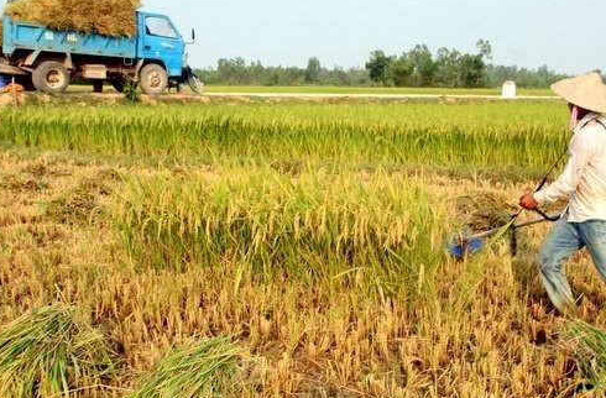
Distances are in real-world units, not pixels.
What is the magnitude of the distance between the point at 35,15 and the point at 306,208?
46.0 ft

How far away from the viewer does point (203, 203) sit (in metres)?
4.49

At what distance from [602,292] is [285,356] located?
217 centimetres

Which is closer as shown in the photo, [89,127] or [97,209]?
[97,209]

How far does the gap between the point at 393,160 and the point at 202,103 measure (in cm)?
887

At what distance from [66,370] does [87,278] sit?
1340 mm

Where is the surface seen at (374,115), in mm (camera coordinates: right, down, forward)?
(1250, -1468, 12255)

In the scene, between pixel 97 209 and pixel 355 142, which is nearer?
pixel 97 209

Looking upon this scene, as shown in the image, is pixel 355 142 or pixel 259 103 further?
pixel 259 103

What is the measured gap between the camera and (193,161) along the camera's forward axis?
33.4ft

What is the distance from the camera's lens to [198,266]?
4528 millimetres

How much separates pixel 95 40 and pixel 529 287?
14669mm

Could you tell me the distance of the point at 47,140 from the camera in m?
11.7

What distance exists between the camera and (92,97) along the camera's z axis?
1646 centimetres

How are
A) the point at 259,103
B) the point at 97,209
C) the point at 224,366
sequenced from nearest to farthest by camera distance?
the point at 224,366
the point at 97,209
the point at 259,103

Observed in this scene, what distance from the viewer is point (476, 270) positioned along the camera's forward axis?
4.12 m

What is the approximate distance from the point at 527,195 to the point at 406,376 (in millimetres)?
1199

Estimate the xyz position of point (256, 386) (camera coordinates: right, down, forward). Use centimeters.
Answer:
(-21, 85, 319)

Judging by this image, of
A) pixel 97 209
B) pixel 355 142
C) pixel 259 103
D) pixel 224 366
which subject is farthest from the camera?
pixel 259 103

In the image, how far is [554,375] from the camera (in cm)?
326

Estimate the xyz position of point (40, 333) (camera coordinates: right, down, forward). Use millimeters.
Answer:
(-1239, 633, 3350)

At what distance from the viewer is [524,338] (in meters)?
3.69

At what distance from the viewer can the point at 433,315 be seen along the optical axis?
3893 mm
